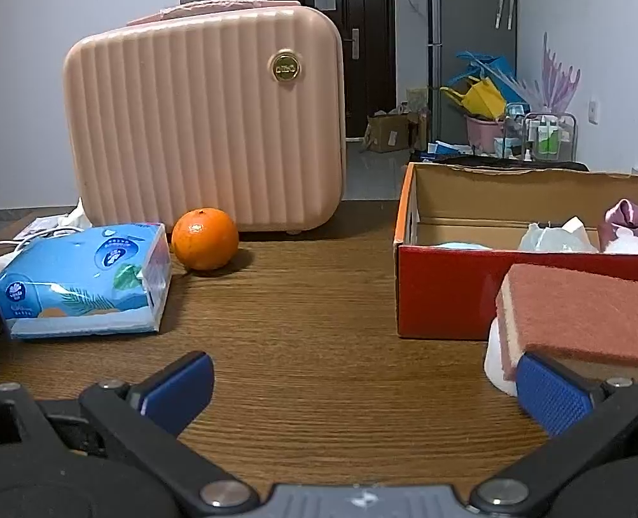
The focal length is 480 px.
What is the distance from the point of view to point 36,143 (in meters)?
2.719

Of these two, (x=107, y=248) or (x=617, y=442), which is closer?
(x=617, y=442)

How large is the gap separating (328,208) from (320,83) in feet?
0.409

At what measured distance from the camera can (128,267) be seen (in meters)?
0.329

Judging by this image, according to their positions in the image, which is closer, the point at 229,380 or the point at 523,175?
the point at 229,380

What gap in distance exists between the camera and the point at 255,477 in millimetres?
220

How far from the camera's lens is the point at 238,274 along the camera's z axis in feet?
1.417

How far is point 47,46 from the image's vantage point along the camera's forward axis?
2.439m

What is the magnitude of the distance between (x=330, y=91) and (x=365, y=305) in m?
0.205

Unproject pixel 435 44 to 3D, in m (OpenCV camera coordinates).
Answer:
(0.701, -1.331, 2.672)

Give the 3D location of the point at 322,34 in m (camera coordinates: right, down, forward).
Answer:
(0.000, -0.207, 0.404)

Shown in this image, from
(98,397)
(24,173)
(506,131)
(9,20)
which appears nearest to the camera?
(98,397)

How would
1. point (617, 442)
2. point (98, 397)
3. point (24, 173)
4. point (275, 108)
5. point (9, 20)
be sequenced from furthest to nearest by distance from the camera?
point (24, 173) > point (9, 20) > point (275, 108) > point (98, 397) > point (617, 442)

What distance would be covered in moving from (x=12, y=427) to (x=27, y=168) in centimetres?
341.5

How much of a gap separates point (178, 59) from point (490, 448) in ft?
1.372

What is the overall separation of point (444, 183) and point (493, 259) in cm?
22.6

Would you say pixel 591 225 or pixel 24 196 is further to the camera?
pixel 24 196

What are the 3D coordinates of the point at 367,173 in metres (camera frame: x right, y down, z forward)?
(0.368, -0.652, 3.566)

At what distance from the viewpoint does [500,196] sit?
48.0 centimetres

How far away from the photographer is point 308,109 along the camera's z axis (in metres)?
0.431

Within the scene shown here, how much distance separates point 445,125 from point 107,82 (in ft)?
9.044

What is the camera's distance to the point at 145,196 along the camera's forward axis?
19.04 inches

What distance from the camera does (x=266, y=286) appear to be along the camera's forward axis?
40.5cm
